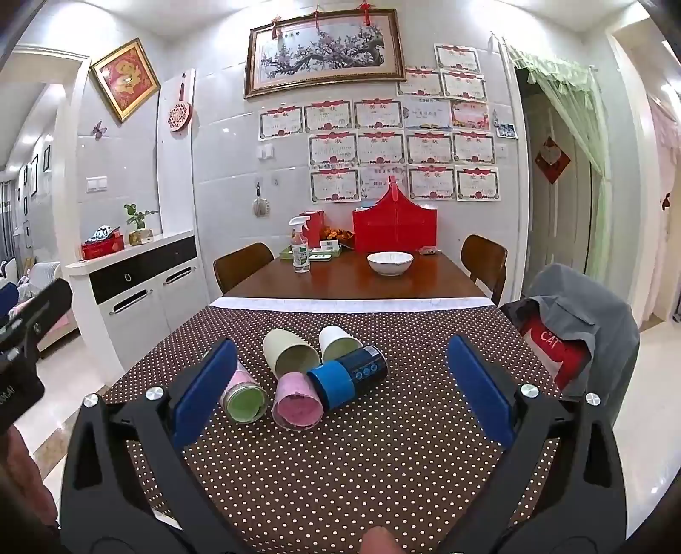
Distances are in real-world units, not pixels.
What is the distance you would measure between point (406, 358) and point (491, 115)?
1.507m

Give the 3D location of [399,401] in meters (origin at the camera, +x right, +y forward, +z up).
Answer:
(0.089, 0.355, -0.205)

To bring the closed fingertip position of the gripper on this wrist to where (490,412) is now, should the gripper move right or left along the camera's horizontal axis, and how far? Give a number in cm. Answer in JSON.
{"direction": "right", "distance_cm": 4.9}

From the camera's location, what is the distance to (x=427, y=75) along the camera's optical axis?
1170mm

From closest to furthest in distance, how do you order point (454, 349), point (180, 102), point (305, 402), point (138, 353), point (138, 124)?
1. point (454, 349)
2. point (305, 402)
3. point (138, 353)
4. point (138, 124)
5. point (180, 102)

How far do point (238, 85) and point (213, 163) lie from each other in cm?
55.4

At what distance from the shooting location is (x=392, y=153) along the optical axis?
133.9 centimetres

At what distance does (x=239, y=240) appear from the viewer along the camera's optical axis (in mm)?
1577

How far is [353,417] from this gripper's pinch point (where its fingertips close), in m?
0.270

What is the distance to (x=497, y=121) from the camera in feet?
3.908

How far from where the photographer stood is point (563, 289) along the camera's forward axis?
580mm

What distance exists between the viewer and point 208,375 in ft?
0.268

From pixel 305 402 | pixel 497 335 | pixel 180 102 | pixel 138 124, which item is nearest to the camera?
pixel 305 402

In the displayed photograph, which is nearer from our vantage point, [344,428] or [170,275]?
[344,428]

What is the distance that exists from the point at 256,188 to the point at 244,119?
1.512 feet

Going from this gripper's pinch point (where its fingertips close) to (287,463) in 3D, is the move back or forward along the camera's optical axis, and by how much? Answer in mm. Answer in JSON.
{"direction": "forward", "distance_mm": 123}

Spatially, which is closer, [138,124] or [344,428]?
[344,428]

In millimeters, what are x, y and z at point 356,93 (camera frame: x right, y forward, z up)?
(87, 1260, 985)

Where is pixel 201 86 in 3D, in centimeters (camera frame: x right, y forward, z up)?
(-98.0, 131.7, 125.2)

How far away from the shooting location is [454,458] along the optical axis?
0.777 ft

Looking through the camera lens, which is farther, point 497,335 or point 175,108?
point 175,108

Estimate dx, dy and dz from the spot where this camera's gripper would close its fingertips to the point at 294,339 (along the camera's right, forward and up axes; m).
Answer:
(-0.078, 0.284, -0.083)

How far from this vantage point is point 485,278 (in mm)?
1017

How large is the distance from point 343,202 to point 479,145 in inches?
34.74

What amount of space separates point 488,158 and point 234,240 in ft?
5.401

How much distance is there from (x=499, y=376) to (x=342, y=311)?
24.08 inches

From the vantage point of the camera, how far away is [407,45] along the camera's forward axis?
1122 mm
